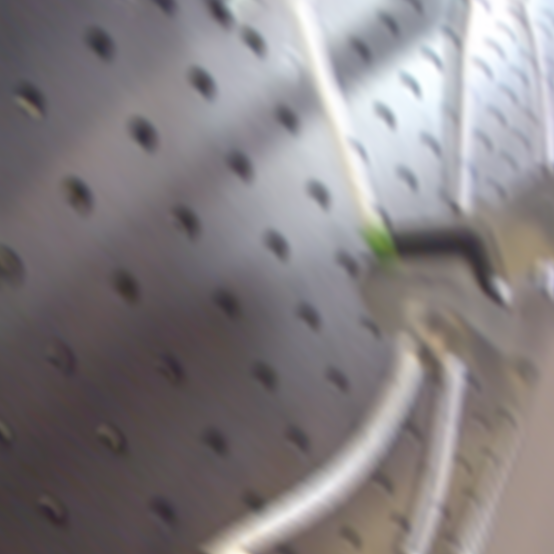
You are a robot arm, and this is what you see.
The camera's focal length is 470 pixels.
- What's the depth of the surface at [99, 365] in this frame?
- Maybe 13.0cm.
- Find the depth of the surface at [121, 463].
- I'd estimate 13.5cm.
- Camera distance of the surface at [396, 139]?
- 20.2cm, roughly.
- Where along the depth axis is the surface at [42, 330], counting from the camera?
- The camera is 12.0cm from the surface at [42, 330].
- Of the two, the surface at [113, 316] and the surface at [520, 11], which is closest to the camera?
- The nearer one is the surface at [113, 316].
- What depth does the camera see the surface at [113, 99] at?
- Somewhere near 13.0cm.
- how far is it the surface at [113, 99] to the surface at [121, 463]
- It's about 8.3cm.
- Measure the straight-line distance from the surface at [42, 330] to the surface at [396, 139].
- About 15.6cm.
